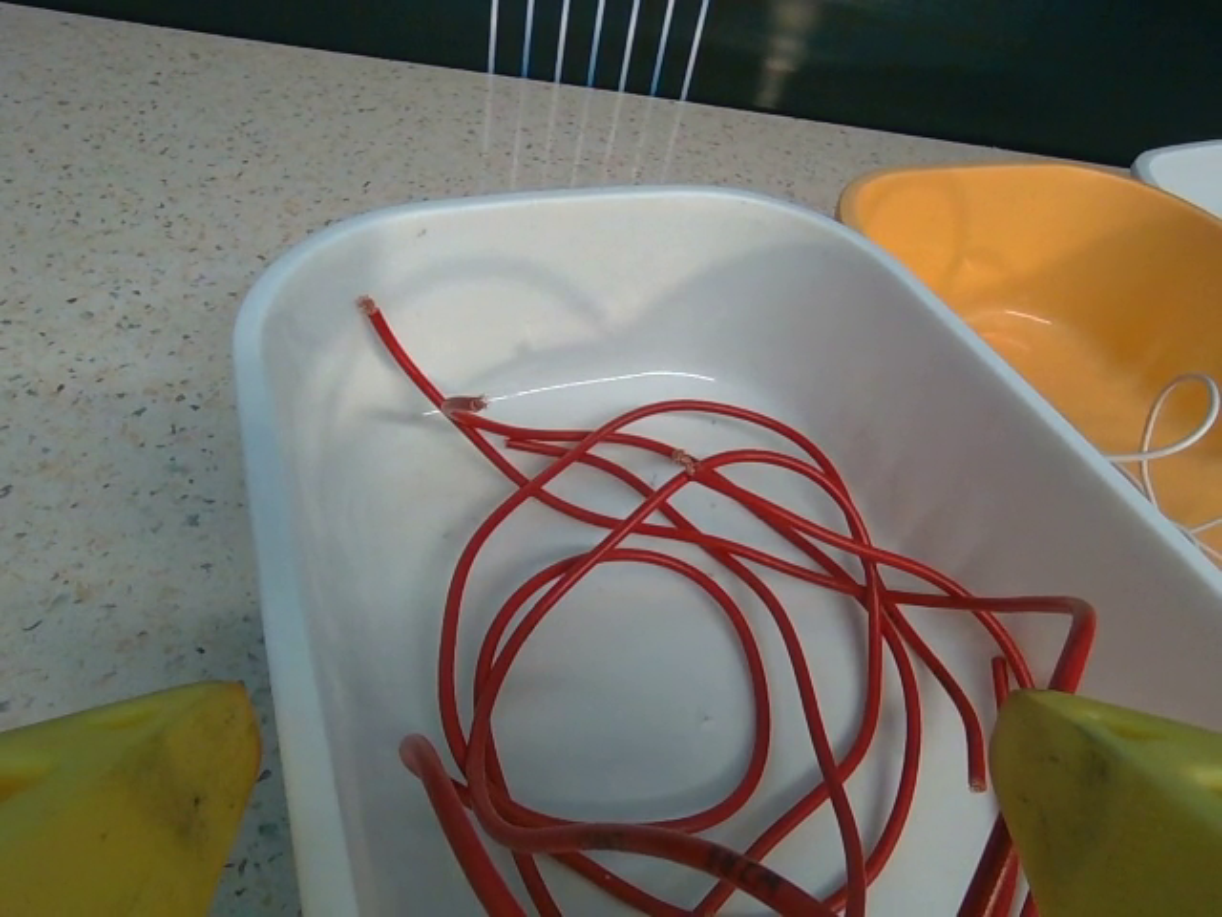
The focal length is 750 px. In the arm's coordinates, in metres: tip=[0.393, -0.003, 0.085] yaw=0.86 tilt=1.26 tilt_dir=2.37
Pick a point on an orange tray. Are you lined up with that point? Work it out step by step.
Orange tray: pixel (955, 239)
Spot straight below the gripper: (554, 882)
Gap right in the picture ≈ 0.132 m
Gap up in the picture ≈ 0.214 m
Picture right, in the arm's axes = (cos(yaw), sin(yaw)) = (cos(0.86), sin(0.86)) = (0.652, 0.758)
Picture up, in the arm's axes = (-sin(yaw), cos(yaw)) = (-0.758, 0.652)
Move = gap right × picture right + gap up × picture up = 0.132 × (0.652, 0.758) + 0.214 × (-0.758, 0.652) = (-0.076, 0.240) m
New position = tip + move = (0.393, -0.003) + (-0.076, 0.240) = (0.317, 0.237) m
Length of the move = √((-0.076)² + 0.240²) = 0.252 m
Lined up (within 0.02 m)? 0.252 ≥ 0.02, so no
